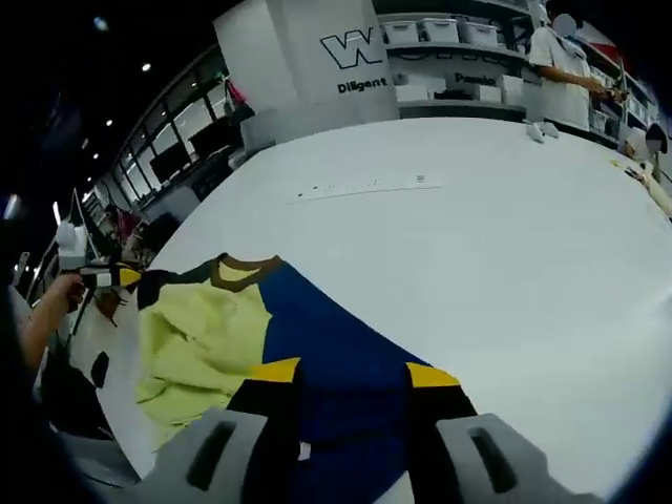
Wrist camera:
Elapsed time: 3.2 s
(1) What is the true 3D distance from the spot at pixel (x=238, y=140) to the spot seen at (x=326, y=347), in millimetres? Format: JSON
Solution: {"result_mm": 2678}
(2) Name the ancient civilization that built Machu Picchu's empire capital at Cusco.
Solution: The Inca made Cusco the capital of their empire.
(3) what depth is the spot at pixel (x=238, y=140) at
[millimetres] Format: JSON
Solution: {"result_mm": 2024}
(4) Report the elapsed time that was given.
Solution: 3.2 s
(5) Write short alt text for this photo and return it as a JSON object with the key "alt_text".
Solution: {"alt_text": "Fisheye view of a gripper with yellow-tipped jaws over a yellow and blue shirt on a white table"}
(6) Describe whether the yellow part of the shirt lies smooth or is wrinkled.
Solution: The yellow part of the shirt is wrinkled.
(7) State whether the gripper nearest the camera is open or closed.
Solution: The gripper is open, with a gap between its two yellow-tipped jaws.
